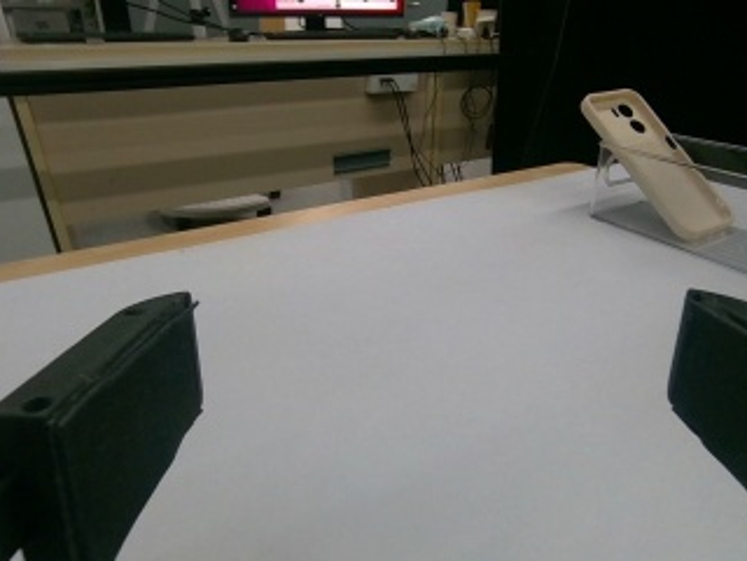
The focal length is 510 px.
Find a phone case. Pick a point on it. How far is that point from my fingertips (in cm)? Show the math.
Where the fingertips would meet: pixel (422, 314), depth ≈ 11.4 cm
Phone case: pixel (685, 199), depth ≈ 45.8 cm
Ahead = object depth − fingertip depth = 45.8 − 11.4 = 34.4 cm
Right of the fingertips ≈ 26.9 cm
Down from the fingertips ≈ -8.1 cm
Total distance = √(ahead² + right² + down²) = √(34.4² + 26.9² + (-8.1)²) = 44.4 cm
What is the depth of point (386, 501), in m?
0.204
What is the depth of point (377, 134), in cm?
164.9
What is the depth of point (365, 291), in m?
0.367
